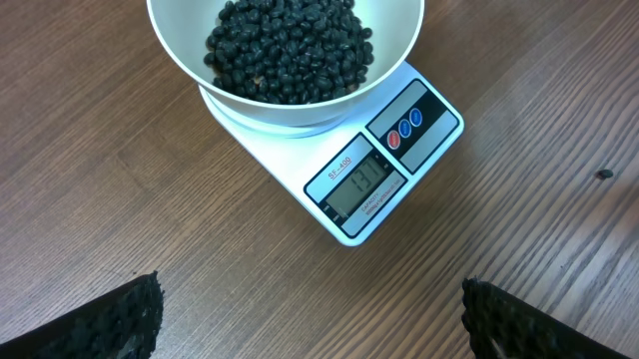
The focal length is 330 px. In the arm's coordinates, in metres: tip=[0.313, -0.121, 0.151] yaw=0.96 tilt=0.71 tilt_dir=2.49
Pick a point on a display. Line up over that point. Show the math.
Display: pixel (366, 176)
Where the gripper would land: (310, 275)
Offset right in the image: about 0.043 m
Offset up in the image: about 0.078 m
Image right, in the arm's axes = (cos(yaw), sin(yaw)) = (cos(0.96), sin(0.96)) = (0.574, 0.819)
Image up, in the arm's axes = (-sin(yaw), cos(yaw)) = (-0.819, 0.574)
Move = offset right * image right + offset up * image up = 0.043 * (0.574, 0.819) + 0.078 * (-0.819, 0.574) = (-0.039, 0.080) m
New position = tip + move = (0.313, -0.121) + (-0.039, 0.080) = (0.274, -0.041) m
Length of the move = sqrt((-0.039)^2 + 0.080^2) = 0.089 m
Already lined up (within 0.02 m)? 0.089 >= 0.02, so no
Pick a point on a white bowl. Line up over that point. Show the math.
White bowl: pixel (185, 20)
Where the gripper would land: (310, 275)
Offset right in the image: about -0.091 m
Offset up in the image: about 0.170 m
Image right, in the arm's axes = (cos(yaw), sin(yaw)) = (cos(0.96), sin(0.96)) = (0.574, 0.819)
Image up, in the arm's axes = (-sin(yaw), cos(yaw)) = (-0.819, 0.574)
Move = offset right * image right + offset up * image up = -0.091 * (0.574, 0.819) + 0.170 * (-0.819, 0.574) = (-0.191, 0.023) m
New position = tip + move = (0.313, -0.121) + (-0.191, 0.023) = (0.122, -0.098) m
Length of the move = sqrt((-0.191)^2 + 0.023^2) = 0.192 m
Already lined up (within 0.02 m)? 0.192 >= 0.02, so no
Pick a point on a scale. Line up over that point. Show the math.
Scale: pixel (349, 163)
Where the gripper would land: (310, 275)
Offset right in the image: about 0.029 m
Offset up in the image: about 0.087 m
Image right, in the arm's axes = (cos(yaw), sin(yaw)) = (cos(0.96), sin(0.96)) = (0.574, 0.819)
Image up, in the arm's axes = (-sin(yaw), cos(yaw)) = (-0.819, 0.574)
Move = offset right * image right + offset up * image up = 0.029 * (0.574, 0.819) + 0.087 * (-0.819, 0.574) = (-0.055, 0.074) m
New position = tip + move = (0.313, -0.121) + (-0.055, 0.074) = (0.258, -0.047) m
Length of the move = sqrt((-0.055)^2 + 0.074^2) = 0.092 m
Already lined up (within 0.02 m)? 0.092 >= 0.02, so no
